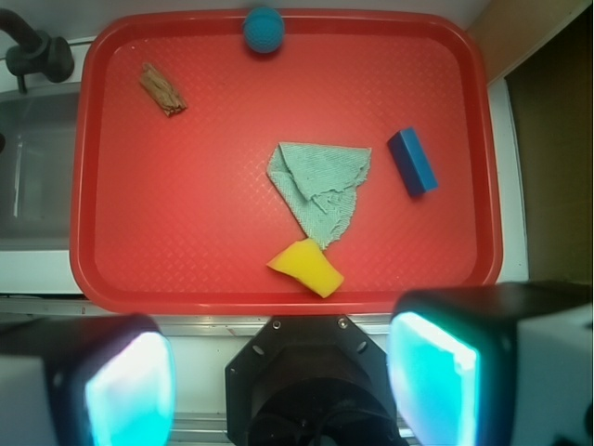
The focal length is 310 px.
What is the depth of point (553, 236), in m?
0.27
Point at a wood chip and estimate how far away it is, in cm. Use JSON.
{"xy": [162, 89], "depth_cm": 29.1}
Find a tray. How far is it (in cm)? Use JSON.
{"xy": [186, 205], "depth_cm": 29.0}
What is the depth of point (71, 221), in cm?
27.4
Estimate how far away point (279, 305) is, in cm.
27.4
